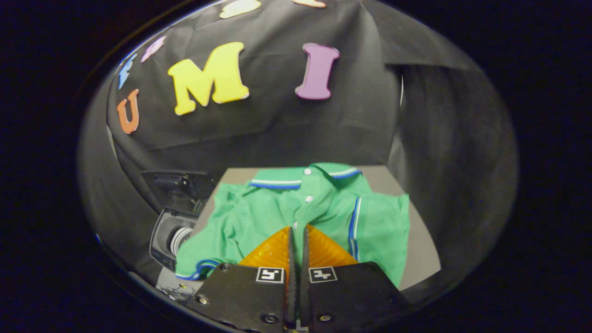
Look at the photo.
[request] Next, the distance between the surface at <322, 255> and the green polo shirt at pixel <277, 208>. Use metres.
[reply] Approximately 0.11 metres.
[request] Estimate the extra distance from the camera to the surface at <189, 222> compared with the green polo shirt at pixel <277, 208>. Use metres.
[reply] Around 0.21 metres, I think.
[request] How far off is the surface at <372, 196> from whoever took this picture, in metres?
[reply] It's roughly 0.19 metres from the lens.
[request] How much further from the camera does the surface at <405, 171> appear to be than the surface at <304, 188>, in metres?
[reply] Around 0.30 metres, I think.
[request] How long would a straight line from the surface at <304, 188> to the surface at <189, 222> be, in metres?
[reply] approx 0.50 metres
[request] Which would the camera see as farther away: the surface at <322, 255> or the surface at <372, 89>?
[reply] I think the surface at <372, 89>.
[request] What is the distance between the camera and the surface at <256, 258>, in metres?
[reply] It's roughly 0.08 metres from the lens.
